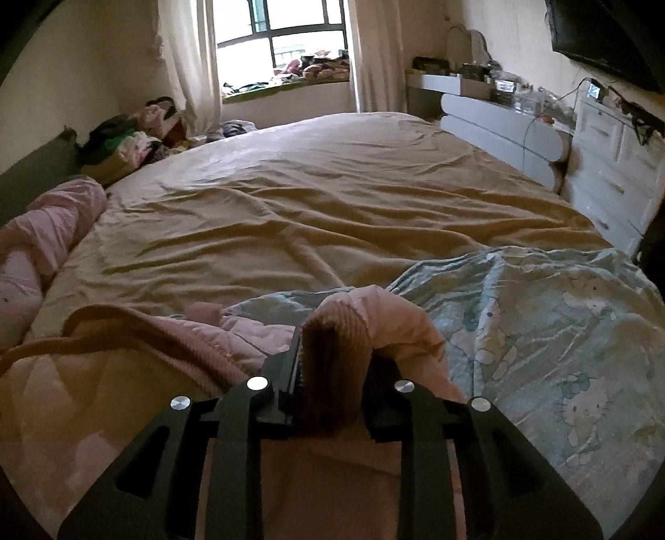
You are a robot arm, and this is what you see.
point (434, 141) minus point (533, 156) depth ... -17.8 centimeters.
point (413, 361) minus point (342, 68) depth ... -170.6 centimeters.
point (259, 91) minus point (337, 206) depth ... 144.6 centimeters.
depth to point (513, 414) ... 16.2 centimeters.
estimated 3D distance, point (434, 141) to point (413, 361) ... 81.9 centimeters.
